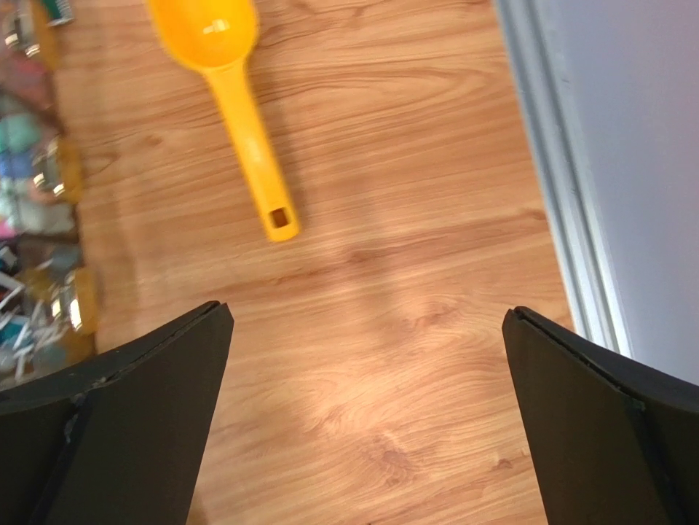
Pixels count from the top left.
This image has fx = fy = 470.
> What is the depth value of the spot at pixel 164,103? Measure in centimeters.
It's about 32.5 cm away.
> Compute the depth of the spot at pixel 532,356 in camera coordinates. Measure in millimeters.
Maybe 121 mm.
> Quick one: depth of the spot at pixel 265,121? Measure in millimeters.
331 mm or so.
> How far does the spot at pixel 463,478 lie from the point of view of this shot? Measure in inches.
About 13.3 in from the camera.
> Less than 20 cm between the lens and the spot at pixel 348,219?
No.
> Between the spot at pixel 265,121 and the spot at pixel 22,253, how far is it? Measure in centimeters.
They're about 17.2 cm apart.
